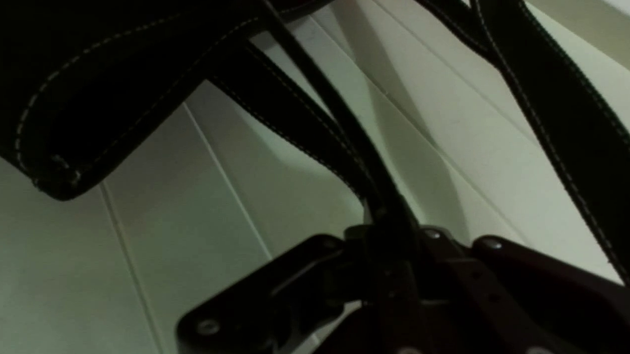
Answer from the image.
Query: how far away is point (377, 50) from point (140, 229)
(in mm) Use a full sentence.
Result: A straight line from point (140, 229) to point (377, 50) would be 271 millimetres long.
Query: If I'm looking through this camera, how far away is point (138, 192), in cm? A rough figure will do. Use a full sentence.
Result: The estimated depth of point (138, 192) from the camera is 25 centimetres.
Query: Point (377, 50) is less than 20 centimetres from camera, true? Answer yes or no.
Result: no
